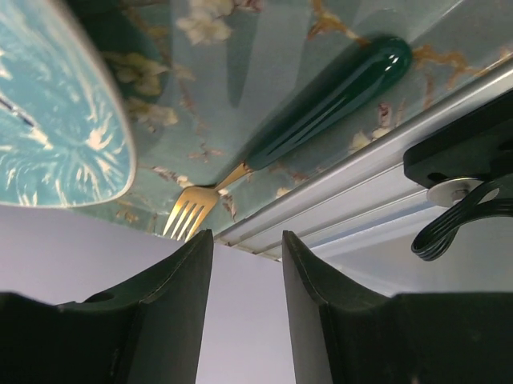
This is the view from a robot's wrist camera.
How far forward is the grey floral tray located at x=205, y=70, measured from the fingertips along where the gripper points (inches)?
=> 1 inch
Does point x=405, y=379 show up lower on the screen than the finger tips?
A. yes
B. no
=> A.
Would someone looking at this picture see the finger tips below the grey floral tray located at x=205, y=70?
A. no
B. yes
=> B.
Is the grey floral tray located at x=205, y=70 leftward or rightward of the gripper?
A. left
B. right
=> A.
